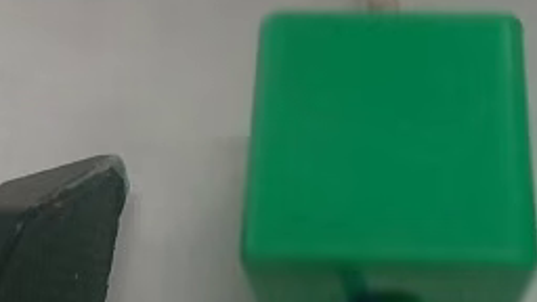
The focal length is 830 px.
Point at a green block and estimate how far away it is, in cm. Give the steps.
Pixel: (391, 160)
Edges: (248, 177), (531, 177)
Size in the image = 531 - 248 = 283 px
Actual size ≈ 2.8 cm
Distance from the camera = focal length × actual size / size in the image = 830 × 2.8 / 283 = 8.2 cm
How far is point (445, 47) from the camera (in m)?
0.09
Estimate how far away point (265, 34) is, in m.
0.09
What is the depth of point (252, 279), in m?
0.08
